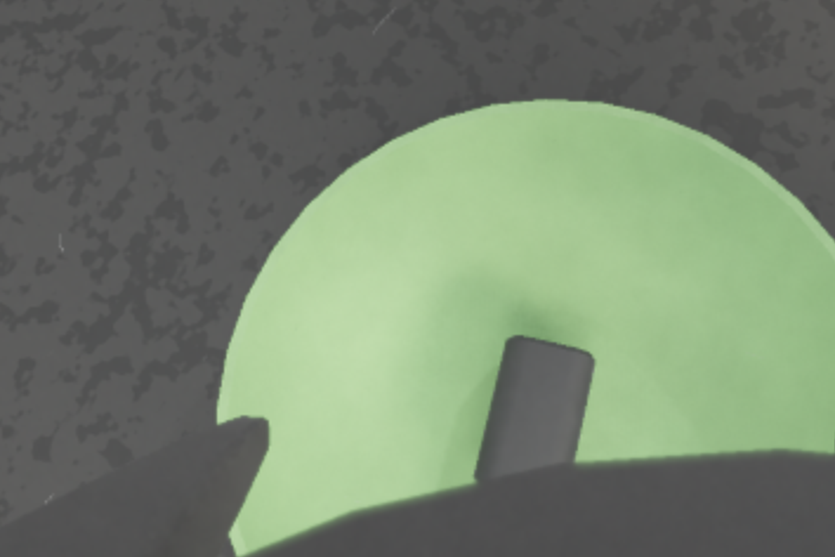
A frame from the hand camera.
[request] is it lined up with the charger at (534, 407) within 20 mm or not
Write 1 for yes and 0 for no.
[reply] 0
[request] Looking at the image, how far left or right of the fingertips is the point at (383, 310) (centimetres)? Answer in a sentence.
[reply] To be in line with the point at (383, 310), the fingertips should slide 4.4 cm to the left.
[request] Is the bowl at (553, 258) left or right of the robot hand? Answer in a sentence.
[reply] To bring the tool in line with the bowl at (553, 258), nudge it right.
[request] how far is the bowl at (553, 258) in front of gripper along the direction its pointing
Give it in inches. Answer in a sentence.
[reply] In the pointing direction, the distance still to close between the jaws and the bowl at (553, 258) is 5.8 in.
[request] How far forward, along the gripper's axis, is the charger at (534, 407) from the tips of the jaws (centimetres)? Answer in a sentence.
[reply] Looking down the gripper's axis, the fingertips are behind the charger at (534, 407) by 10.4 cm.
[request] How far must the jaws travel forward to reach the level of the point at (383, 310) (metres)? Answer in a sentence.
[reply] In the pointing direction, the distance still to close between the jaws and the point at (383, 310) is 0.136 m.
